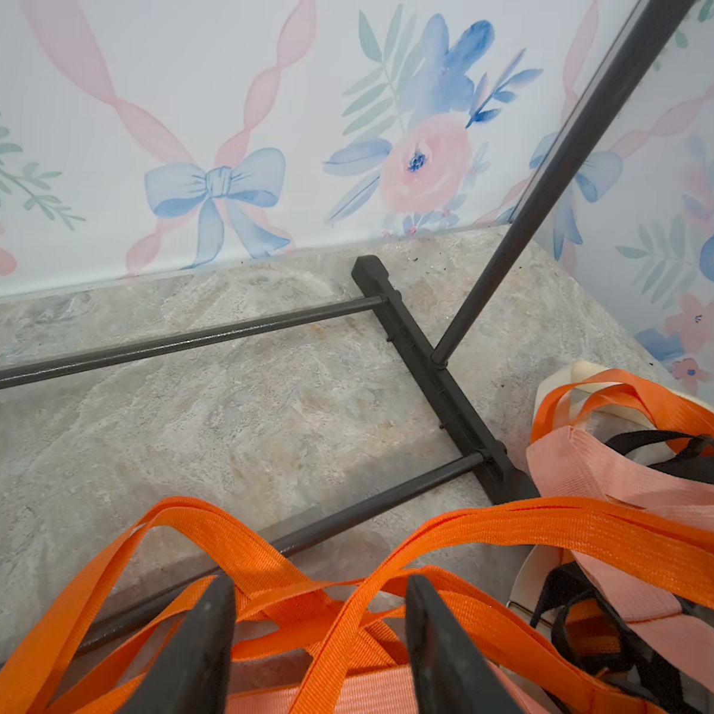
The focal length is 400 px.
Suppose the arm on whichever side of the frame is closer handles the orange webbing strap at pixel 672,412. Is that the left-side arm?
no

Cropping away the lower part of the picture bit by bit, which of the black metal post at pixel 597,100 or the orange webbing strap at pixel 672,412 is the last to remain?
the black metal post

